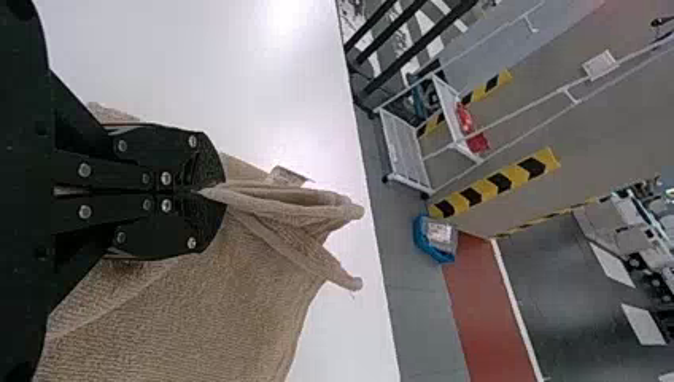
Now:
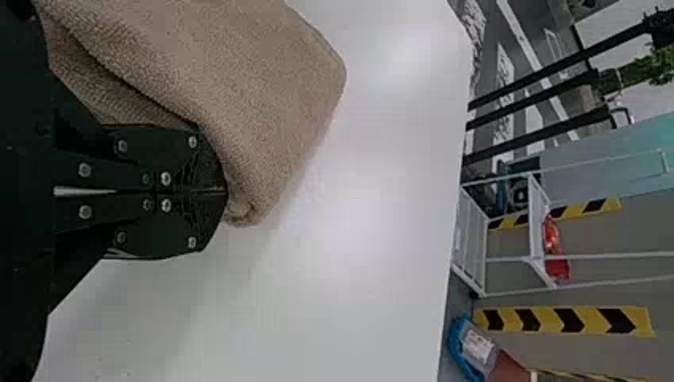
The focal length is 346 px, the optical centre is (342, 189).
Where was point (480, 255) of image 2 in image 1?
[417, 159]
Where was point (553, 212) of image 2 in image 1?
[464, 100]
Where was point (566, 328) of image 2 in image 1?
[500, 190]
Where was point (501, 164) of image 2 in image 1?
[410, 76]
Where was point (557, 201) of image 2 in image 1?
[463, 90]
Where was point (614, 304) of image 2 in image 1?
[527, 155]
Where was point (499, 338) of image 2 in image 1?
[455, 219]
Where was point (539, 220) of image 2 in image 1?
[452, 110]
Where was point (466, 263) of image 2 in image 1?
[407, 170]
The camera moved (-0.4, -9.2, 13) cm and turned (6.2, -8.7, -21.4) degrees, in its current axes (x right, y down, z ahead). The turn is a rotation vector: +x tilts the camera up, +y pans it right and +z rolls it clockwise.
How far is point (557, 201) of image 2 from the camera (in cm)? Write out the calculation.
In image 1: (463, 90)
Lens distortion: small
Corrected for the turn = (463, 90) rotated by (-6.2, 8.7, 21.4) degrees = (545, 186)
Parallax in y = 186 − 201 = -15 px
Pixels from centre = 186 − 189 = -3 px
Depth = (focal length × move down − pixels from centre × move ahead) ÷ parallax = (346 × (-9.2) − (-3) × 13) ÷ (-15) = (-3183.2 − (-39)) ÷ (-15) = -3144.2 ÷ (-15) = 209.6 cm
